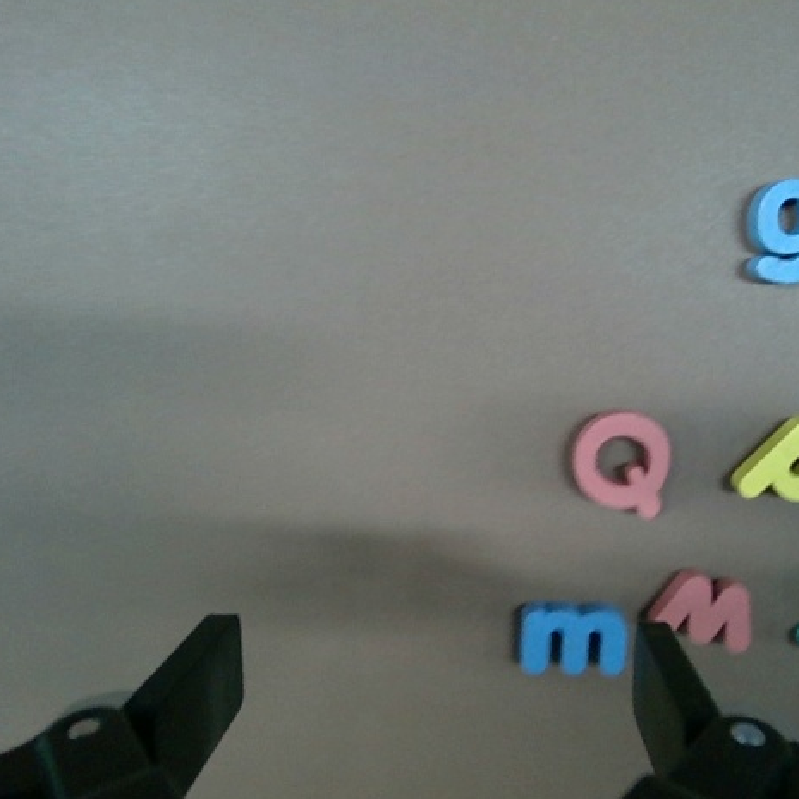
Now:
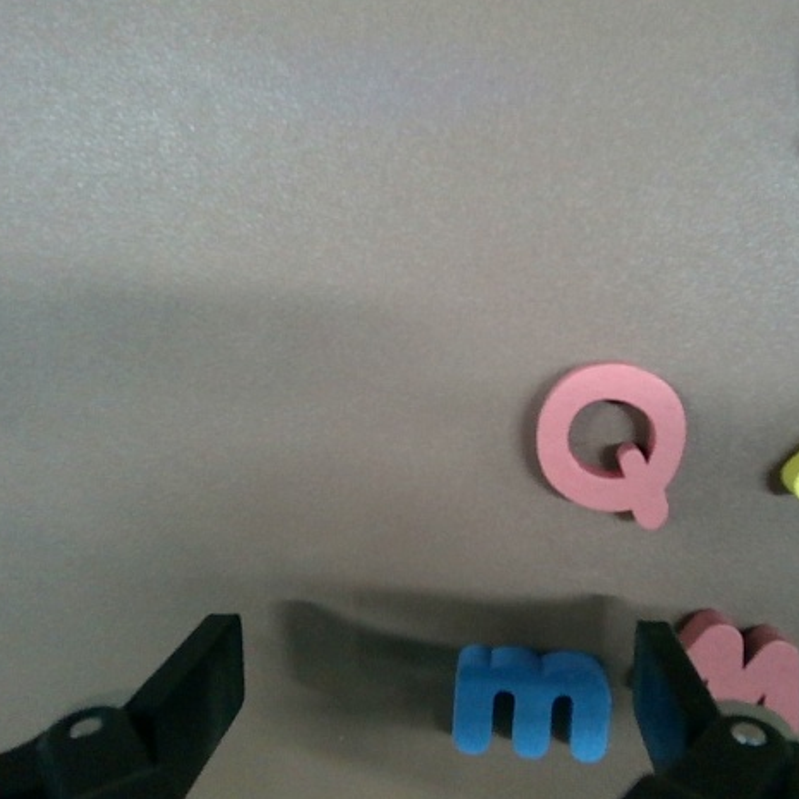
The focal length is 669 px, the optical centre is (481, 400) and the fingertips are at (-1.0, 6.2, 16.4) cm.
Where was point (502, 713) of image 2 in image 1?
[555, 645]
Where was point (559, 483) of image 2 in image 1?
[589, 491]
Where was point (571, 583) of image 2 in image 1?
[598, 554]
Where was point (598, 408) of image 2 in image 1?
[614, 441]
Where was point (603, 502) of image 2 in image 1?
[618, 502]
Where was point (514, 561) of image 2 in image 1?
[560, 542]
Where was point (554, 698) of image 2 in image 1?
[589, 633]
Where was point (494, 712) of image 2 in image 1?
[549, 644]
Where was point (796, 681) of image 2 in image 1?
[747, 613]
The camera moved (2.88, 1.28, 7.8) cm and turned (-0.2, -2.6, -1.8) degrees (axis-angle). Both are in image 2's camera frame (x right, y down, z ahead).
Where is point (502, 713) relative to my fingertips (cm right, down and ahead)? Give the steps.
In image 1: (555, 645)
Lens distortion: small
With the camera's turn undone = (555, 645) rotated by (0.2, 2.6, 1.8) degrees = (578, 646)
Disparity in x = 578 - 502 = 76 px
Pixels from centre = 578 - 481 = 97 px
Depth = (focal length × move right - pixels from centre × move ahead) / disparity = (669 × 2.88 - 97 × 7.8) / 76 = (1926.72 - 756.6) / 76 = 1170.12 / 76 = 15.4 cm
Right of the camera = (x - centre x) × depth / focal length = (502 - 481) × 15.4 / 669 = 0.5 cm
Down from the camera = (y - centre y) × depth / focal length = (713 - 400) × 15.4 / 669 = 7.2 cm
From the fingertips = (right, down, depth) - fingertips = (0.5, 7.2, 15.4) - (-1.0, 6.2, 16.4) = (1.5, 1.0, -1.0) cm
Between the fingers? yes
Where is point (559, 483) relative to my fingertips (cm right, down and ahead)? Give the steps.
In image 1: (589, 491)
Lens distortion: small
With the camera's turn undone = (589, 491) rotated by (0.2, 2.6, 1.8) degrees = (617, 493)
Disparity in x = 617 - 559 = 58 px
Pixels from centre = 617 - 481 = 136 px
Depth = (focal length × move right - pixels from centre × move ahead) / disparity = (669 × 2.88 - 136 × 7.8) / 58 = (1926.72 - 1060.8) / 58 = 865.92 / 58 = 14.9 cm
Right of the camera = (x - centre x) × depth / focal length = (559 - 481) × 14.9 / 669 = 1.7 cm
Down from the camera = (y - centre y) × depth / focal length = (483 - 400) × 14.9 / 669 = 1.8 cm
From the fingertips = (right, down, depth) - fingertips = (1.7, 1.8, 14.9) - (-1.0, 6.2, 16.4) = (2.7, -4.4, -1.5) cm
Between the fingers? no
